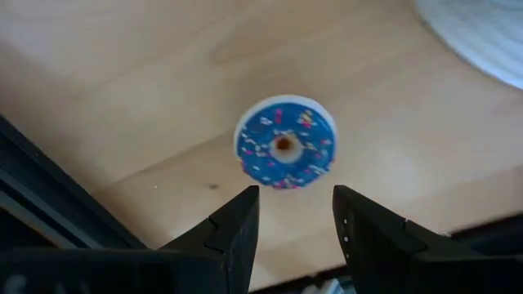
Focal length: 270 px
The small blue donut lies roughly 0.03 m from the fingertips.
